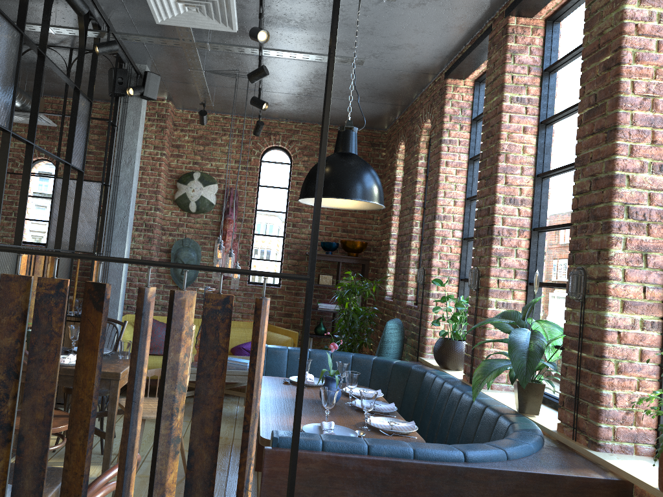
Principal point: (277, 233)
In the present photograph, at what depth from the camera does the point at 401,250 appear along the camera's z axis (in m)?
5.87

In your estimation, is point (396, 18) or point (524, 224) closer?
point (524, 224)

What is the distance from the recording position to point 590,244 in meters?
2.51

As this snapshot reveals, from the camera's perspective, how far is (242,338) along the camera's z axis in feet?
22.1

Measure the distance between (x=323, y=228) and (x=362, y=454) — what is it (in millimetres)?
5119

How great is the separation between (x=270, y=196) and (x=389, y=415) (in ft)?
14.1

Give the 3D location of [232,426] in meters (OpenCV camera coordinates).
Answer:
(-0.39, 1.72, 5.09)

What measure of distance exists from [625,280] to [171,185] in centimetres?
554

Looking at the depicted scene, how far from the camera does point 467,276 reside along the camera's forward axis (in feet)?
15.6

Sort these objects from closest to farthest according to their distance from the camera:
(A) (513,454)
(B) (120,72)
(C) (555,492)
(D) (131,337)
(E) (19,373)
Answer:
1. (E) (19,373)
2. (C) (555,492)
3. (A) (513,454)
4. (B) (120,72)
5. (D) (131,337)

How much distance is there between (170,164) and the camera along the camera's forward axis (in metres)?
7.11

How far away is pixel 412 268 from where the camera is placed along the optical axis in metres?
5.52

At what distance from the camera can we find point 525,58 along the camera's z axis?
3669mm

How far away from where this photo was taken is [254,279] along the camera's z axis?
23.6 feet

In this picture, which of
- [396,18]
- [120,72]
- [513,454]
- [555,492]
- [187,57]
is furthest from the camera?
[120,72]

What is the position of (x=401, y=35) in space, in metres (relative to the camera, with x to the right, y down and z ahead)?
(0.96, -1.53, 4.42)

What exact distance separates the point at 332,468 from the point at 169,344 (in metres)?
1.21

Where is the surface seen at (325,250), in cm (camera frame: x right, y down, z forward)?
(57, 20, 682)

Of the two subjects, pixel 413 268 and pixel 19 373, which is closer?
pixel 19 373

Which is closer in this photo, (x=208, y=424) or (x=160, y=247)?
(x=208, y=424)

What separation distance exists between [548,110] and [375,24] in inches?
55.7

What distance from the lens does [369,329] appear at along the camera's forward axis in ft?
19.5

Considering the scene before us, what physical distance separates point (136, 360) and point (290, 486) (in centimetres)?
39
